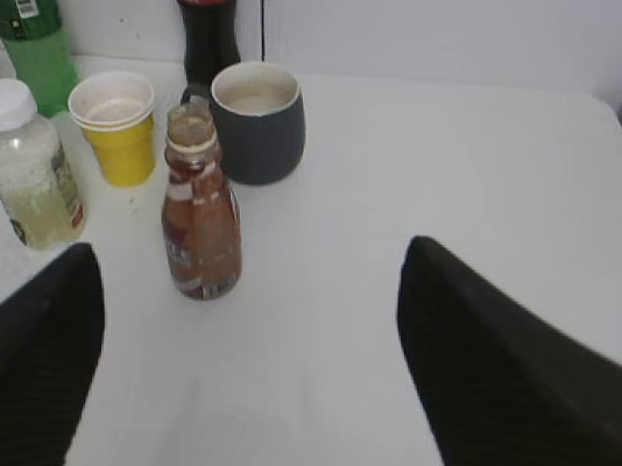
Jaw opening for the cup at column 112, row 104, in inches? 2.3 inches
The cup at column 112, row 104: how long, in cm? 10.0 centimetres
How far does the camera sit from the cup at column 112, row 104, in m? 0.518 metres
